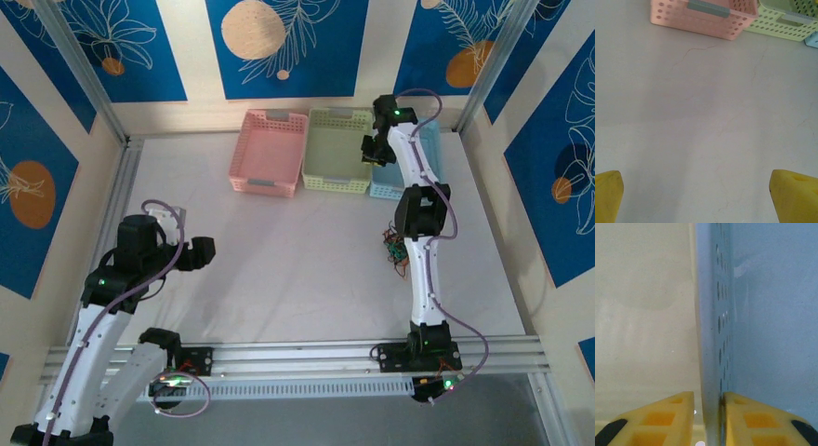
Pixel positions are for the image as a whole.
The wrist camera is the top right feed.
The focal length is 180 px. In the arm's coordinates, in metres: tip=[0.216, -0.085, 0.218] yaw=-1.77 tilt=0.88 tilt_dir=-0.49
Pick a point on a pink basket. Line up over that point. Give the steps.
Pink basket: at (702, 18)
Going straight down, the gripper lands at: (652, 182)
Error right in the image ≈ 0.064 m
Error up in the image ≈ 0.284 m
Image right, in the arm's axes = (cos(yaw), sin(yaw)) = (cos(-1.77), sin(-1.77)) = (-0.198, -0.980)
Image up, in the arm's axes = (-sin(yaw), cos(yaw)) = (0.980, -0.198)
Move = error right · image right + error up · image up = 0.064 · (-0.198, -0.980) + 0.284 · (0.980, -0.198) = (0.266, -0.119) m
New position = tip + move = (0.216, -0.085) + (0.266, -0.119) = (0.482, -0.204) m
Distance to move = √(0.266² + (-0.119)²) = 0.291 m
Lined up before moving (within 0.02 m)? 0.291 ≥ 0.02, so no
